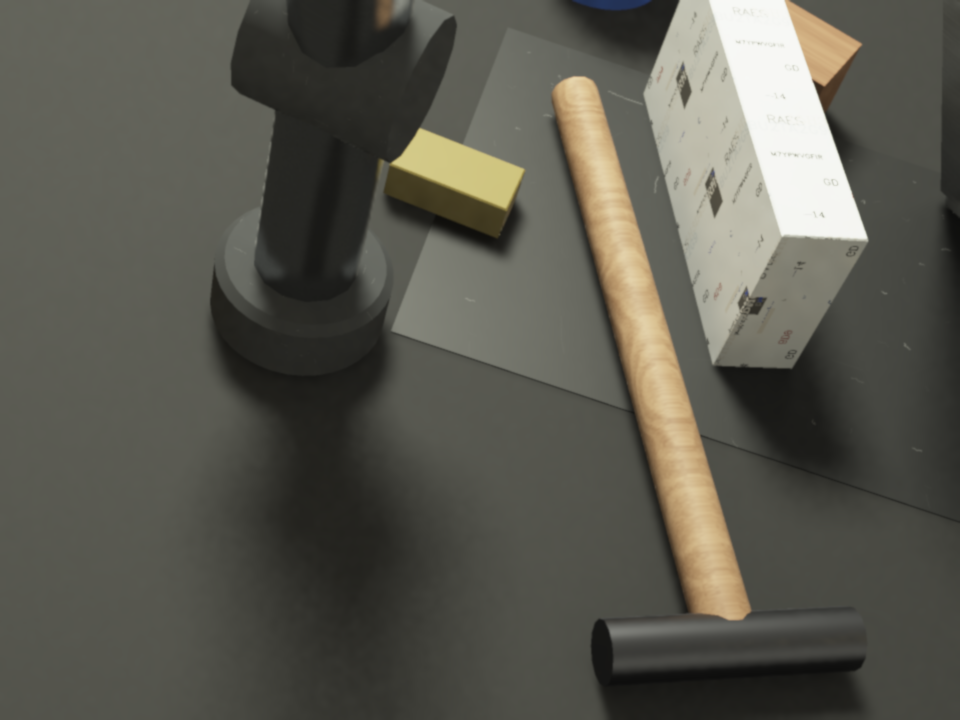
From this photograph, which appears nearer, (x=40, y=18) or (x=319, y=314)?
(x=319, y=314)

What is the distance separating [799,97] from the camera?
732 millimetres

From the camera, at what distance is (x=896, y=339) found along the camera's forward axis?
78.2 centimetres

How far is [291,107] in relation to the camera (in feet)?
1.916

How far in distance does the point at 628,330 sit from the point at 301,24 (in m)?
0.236

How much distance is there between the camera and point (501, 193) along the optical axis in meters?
0.756

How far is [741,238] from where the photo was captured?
71.6 centimetres

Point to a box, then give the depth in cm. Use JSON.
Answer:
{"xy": [455, 182], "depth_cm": 75.4}

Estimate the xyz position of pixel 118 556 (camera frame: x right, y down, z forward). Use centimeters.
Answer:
(-14.3, 7.8, 61.8)

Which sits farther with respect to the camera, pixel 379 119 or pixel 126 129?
pixel 126 129

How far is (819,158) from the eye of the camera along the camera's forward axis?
2.324ft

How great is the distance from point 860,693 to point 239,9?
18.46 inches

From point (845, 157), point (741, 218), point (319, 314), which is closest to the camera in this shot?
point (319, 314)

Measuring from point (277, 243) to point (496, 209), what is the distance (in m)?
0.139

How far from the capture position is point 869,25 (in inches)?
37.00

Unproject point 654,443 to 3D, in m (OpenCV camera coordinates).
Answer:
(0.076, 0.037, 0.685)

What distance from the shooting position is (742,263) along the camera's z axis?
71.4 centimetres

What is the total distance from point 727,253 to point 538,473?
142 millimetres
